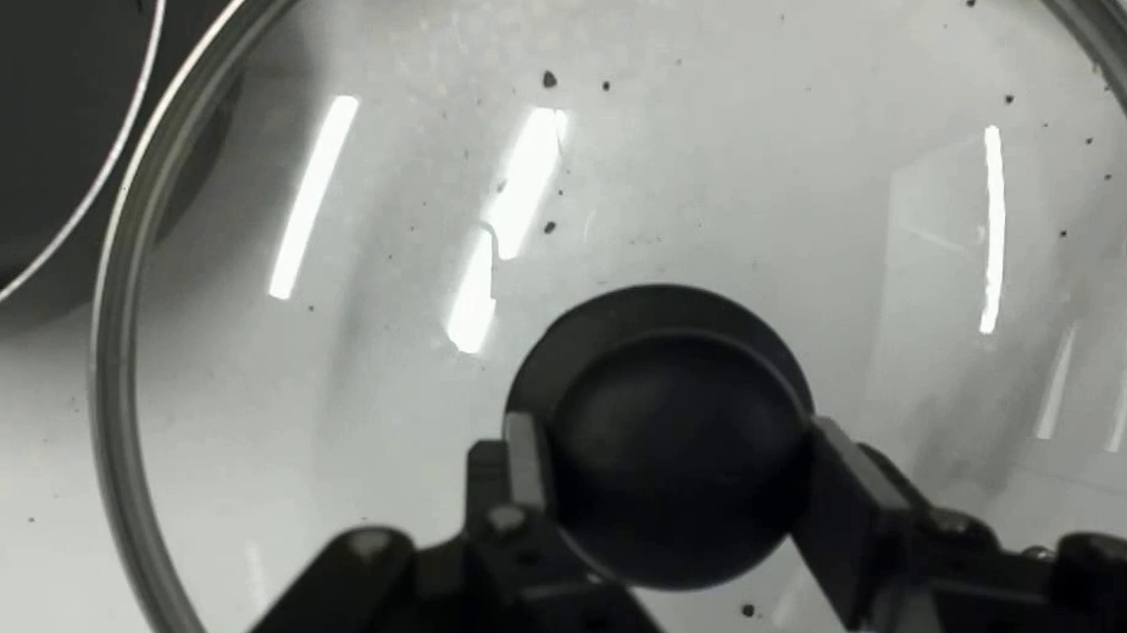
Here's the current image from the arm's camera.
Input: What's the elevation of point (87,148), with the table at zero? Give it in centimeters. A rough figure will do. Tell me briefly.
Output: Point (87,148) is 0 cm above the table.
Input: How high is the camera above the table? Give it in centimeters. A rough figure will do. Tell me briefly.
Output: The lens's height over the table is 35 cm.
